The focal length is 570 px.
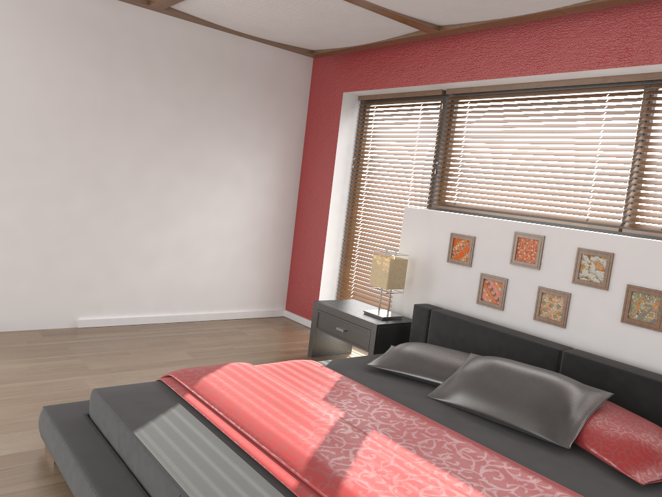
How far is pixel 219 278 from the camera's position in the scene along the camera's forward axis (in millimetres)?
5047

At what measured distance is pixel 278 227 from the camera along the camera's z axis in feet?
17.5

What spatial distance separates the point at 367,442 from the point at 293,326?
311 cm

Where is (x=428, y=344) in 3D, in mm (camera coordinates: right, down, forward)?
(549, 541, 3233)

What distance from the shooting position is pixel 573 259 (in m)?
3.19

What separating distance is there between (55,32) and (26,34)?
0.63 feet

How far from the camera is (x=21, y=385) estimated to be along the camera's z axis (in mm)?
3151

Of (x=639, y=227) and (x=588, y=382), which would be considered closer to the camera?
(x=588, y=382)

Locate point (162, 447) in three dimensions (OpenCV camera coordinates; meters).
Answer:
(-0.59, 0.69, 1.99)

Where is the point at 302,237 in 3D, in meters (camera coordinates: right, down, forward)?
(-0.27, -0.11, 5.36)

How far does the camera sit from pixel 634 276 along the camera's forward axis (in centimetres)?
293

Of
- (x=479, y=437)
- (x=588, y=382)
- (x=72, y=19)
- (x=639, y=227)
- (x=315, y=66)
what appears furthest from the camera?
(x=315, y=66)

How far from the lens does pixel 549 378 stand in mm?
2586

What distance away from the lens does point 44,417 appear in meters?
2.44

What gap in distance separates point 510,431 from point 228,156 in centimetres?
334

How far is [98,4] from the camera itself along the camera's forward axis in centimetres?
411

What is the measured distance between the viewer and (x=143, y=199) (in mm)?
4521

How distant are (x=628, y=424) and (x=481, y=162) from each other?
6.99 ft

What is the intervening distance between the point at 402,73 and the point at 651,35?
5.97 ft

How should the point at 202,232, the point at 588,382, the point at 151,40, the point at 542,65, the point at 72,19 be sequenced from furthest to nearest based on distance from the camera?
1. the point at 202,232
2. the point at 151,40
3. the point at 72,19
4. the point at 542,65
5. the point at 588,382

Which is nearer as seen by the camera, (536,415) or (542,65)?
(536,415)

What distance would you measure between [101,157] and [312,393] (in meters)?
2.68
